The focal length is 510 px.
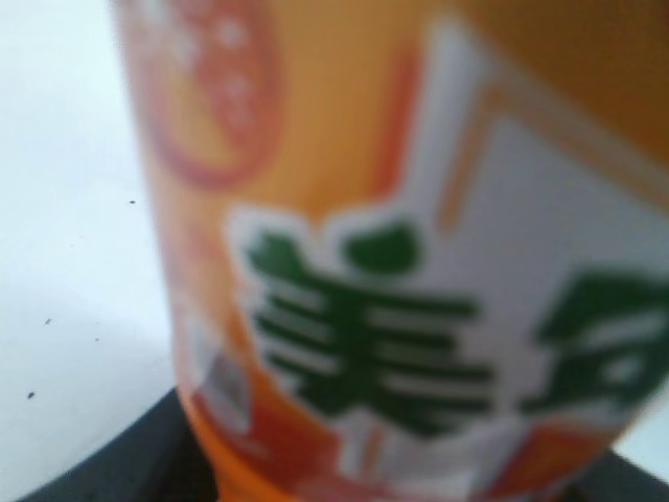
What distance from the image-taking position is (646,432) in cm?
17.8

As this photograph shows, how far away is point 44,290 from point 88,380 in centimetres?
4.8

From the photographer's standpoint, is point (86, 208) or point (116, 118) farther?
point (116, 118)

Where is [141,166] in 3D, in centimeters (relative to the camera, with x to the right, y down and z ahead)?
(-9.6, -3.3, 25.7)

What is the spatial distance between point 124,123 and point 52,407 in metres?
0.165

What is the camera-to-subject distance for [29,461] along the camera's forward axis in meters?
0.160

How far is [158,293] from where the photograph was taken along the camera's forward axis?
0.207 meters

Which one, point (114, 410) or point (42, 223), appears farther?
point (42, 223)

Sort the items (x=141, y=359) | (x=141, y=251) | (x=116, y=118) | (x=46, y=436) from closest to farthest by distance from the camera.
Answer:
(x=46, y=436)
(x=141, y=359)
(x=141, y=251)
(x=116, y=118)

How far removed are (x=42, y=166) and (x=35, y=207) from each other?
0.098 ft

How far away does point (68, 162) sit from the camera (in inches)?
10.20

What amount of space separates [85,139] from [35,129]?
2.9 cm

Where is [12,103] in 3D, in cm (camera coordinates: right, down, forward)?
(-18.1, -7.4, 29.1)

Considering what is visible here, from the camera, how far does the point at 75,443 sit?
165 mm

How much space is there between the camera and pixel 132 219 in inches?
9.28

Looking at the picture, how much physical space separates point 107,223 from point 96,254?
19mm

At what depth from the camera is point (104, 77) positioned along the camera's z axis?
31.5 cm

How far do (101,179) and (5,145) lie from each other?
5.9cm

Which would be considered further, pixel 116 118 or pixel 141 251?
pixel 116 118

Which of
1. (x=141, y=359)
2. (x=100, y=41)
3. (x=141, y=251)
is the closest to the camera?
(x=141, y=359)

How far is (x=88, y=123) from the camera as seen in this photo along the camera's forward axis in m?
0.283

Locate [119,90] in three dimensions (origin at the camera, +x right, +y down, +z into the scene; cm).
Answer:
(-12.8, -8.5, 30.8)

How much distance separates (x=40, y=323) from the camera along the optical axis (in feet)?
0.638
